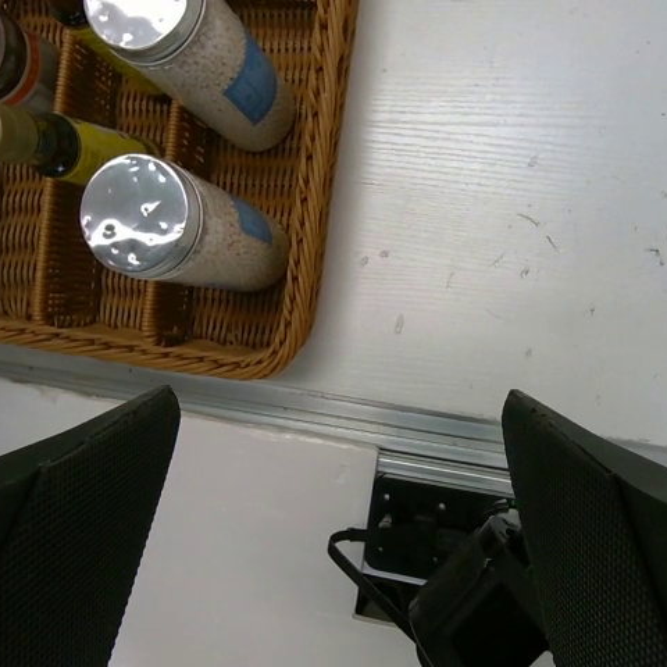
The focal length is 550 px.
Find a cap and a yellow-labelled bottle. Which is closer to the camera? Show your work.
Cap: at (141, 207), depth: about 24.8 cm
Yellow-labelled bottle: at (66, 149), depth: about 30.5 cm
Comparison: 24.8 < 30.5
Closer to the camera: cap
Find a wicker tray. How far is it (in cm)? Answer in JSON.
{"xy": [10, 274], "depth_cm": 43.8}
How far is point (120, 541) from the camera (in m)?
0.115
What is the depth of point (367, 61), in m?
0.385
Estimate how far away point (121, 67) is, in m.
0.357
